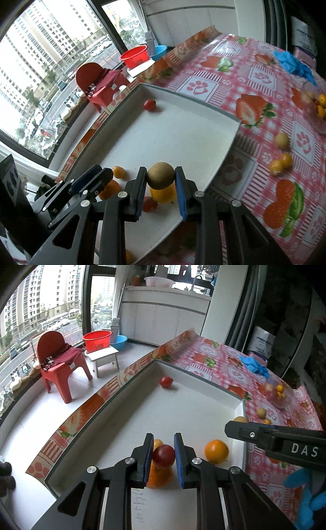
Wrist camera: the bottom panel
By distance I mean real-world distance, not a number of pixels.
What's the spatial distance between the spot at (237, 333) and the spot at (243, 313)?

Approx. 243 millimetres.

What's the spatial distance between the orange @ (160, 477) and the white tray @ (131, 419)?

Approx. 103 millimetres.

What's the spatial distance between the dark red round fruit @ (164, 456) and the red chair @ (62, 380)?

Approx. 992 millimetres.

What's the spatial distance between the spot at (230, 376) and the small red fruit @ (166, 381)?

Approx. 235 millimetres.

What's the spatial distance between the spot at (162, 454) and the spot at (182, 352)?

Approx. 374 millimetres.

